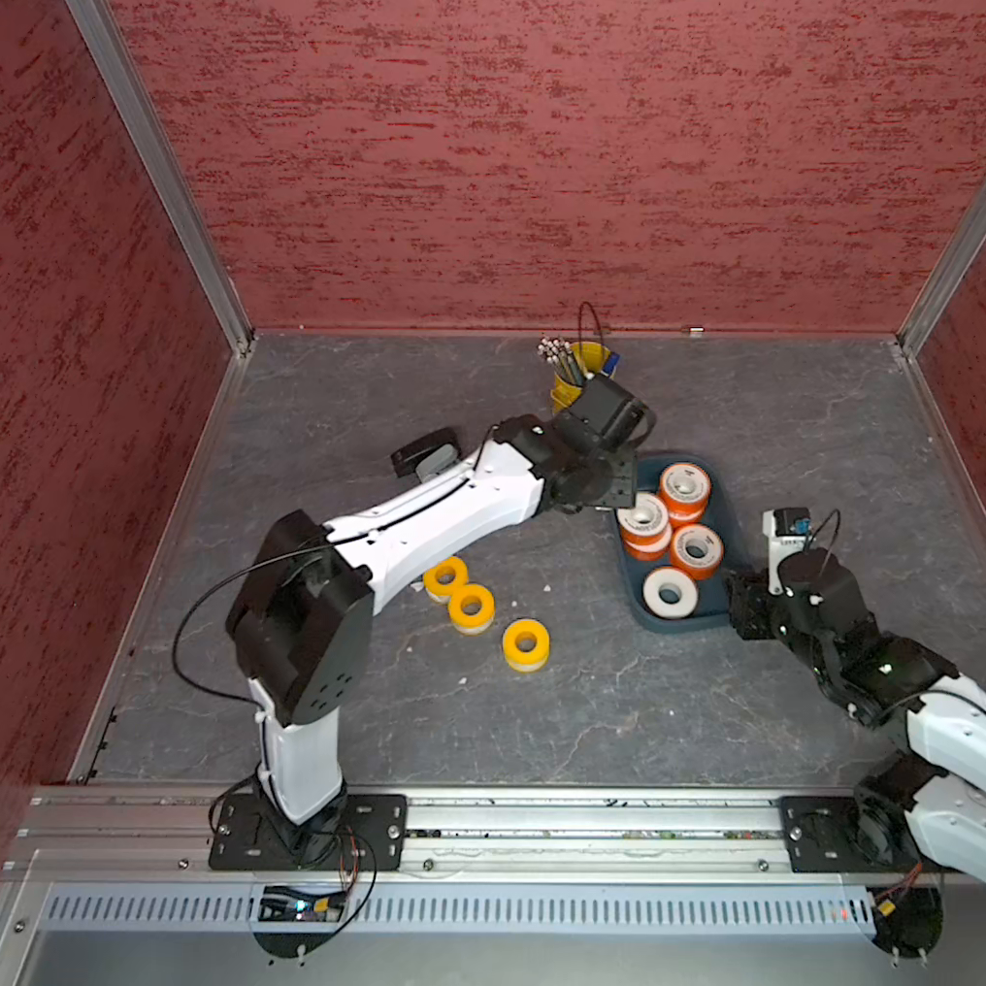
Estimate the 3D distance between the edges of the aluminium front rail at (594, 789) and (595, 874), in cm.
8.0
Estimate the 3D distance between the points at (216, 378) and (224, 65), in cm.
52.1
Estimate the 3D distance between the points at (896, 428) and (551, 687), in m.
0.686
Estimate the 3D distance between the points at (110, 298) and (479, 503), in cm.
65.0
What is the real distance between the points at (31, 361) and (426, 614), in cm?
53.8
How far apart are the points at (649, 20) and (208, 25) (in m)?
0.543
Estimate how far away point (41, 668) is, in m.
0.785
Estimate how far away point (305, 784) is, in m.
0.609
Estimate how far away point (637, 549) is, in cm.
94.6
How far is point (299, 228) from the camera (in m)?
1.106
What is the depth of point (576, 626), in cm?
90.9
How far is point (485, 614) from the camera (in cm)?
89.7
